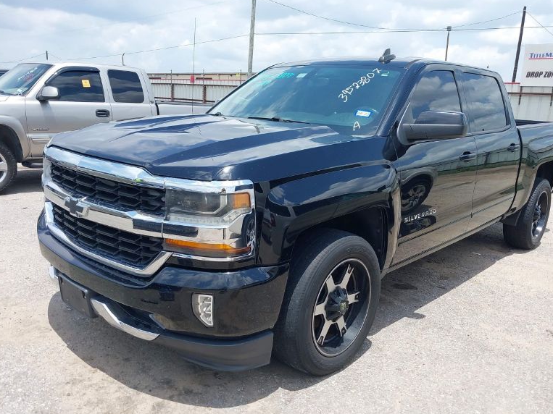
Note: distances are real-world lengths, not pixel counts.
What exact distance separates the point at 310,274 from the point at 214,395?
87 centimetres

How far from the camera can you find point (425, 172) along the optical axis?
145 inches

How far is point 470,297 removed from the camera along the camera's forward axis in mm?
4515

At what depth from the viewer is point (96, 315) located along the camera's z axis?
287 cm

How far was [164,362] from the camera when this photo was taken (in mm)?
3205

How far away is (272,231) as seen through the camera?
2602 millimetres

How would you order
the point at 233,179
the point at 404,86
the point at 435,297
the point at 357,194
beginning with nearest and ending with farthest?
the point at 233,179, the point at 357,194, the point at 404,86, the point at 435,297

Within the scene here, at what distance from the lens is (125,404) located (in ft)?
9.12

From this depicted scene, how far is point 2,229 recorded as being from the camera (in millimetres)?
5738

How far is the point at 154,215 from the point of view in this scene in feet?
8.41

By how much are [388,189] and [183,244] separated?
1421mm

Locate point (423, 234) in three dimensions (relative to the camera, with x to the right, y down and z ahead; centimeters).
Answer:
(111, 21, 389)

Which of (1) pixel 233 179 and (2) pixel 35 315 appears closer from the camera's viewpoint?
(1) pixel 233 179

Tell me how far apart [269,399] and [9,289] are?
2.45 metres

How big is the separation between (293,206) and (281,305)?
54 centimetres

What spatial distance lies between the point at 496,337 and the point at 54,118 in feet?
22.3

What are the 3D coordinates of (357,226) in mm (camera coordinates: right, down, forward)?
(533, 131, 3404)

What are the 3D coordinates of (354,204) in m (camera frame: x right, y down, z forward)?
(0.46, -0.01, 3.04)

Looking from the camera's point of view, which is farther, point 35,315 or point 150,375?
point 35,315

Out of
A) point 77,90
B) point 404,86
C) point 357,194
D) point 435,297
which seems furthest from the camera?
point 77,90

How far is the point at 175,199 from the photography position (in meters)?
2.50

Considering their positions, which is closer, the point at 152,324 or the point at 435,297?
the point at 152,324

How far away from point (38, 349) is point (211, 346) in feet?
4.53
